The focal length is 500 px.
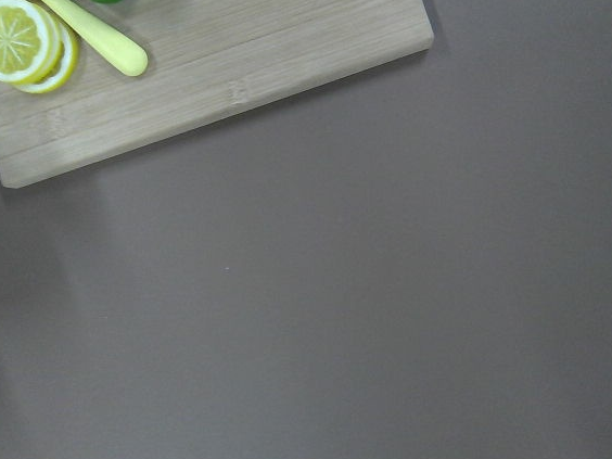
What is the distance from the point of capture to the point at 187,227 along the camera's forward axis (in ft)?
1.23

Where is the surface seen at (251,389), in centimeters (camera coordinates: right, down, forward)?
(-4.0, 11.8, 37.3)

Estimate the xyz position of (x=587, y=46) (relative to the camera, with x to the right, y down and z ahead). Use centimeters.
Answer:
(20.1, -13.1, 35.7)

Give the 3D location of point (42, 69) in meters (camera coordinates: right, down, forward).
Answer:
(-0.179, -0.109, 0.348)

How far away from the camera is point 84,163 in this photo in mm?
369

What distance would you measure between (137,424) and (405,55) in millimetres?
334

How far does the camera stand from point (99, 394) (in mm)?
380

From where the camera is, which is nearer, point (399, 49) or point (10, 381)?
point (399, 49)

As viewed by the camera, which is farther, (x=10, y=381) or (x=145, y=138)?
(x=10, y=381)

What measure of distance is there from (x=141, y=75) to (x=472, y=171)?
24.5cm

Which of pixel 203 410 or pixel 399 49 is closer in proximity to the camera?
pixel 399 49

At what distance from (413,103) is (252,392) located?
242 mm

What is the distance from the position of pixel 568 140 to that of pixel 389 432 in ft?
0.81

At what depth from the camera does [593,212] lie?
0.36 meters

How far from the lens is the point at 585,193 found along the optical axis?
0.36 m

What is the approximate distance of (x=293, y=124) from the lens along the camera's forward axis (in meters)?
0.37

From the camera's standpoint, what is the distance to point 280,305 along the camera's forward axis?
37.1 centimetres

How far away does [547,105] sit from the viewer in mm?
359

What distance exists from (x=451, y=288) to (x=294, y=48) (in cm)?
20.4

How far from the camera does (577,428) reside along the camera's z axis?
35.9 centimetres

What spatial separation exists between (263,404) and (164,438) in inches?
3.12
